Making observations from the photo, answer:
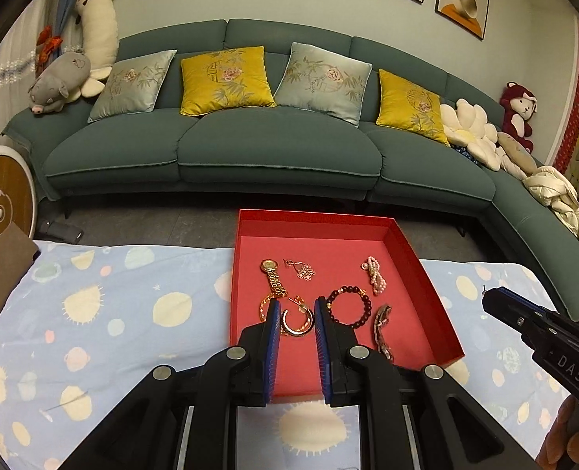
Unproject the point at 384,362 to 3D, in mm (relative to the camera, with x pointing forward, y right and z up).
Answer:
(68, 31, -42)

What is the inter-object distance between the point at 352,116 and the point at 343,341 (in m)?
1.14

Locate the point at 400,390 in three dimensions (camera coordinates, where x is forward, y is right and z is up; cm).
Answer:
(6.0, 3.5, -4.9)

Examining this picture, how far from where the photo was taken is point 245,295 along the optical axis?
0.28 meters

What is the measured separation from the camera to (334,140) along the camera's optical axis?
802 mm

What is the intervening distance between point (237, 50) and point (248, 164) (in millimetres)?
722

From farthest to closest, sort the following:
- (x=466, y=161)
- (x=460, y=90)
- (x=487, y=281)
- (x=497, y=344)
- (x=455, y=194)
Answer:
(x=460, y=90) → (x=466, y=161) → (x=455, y=194) → (x=487, y=281) → (x=497, y=344)

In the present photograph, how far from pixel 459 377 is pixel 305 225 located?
304mm

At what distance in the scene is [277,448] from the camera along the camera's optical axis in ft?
0.51

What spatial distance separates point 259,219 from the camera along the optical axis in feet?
1.12

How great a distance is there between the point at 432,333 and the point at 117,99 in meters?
1.39

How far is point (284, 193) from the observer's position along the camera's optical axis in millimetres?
860

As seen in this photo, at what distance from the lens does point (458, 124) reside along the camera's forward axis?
3.570 ft

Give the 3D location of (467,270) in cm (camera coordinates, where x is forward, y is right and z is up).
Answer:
(35.9, 32.6, -6.3)

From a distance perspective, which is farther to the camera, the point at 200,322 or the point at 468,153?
the point at 468,153

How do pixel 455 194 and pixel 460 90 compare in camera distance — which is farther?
pixel 460 90

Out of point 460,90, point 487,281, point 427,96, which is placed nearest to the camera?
point 487,281

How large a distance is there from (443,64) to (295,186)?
1.47m

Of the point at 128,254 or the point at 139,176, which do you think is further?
the point at 139,176

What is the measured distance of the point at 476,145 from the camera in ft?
3.23

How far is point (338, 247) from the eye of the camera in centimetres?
36.7

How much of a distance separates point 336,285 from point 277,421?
188 mm

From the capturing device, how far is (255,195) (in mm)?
1146
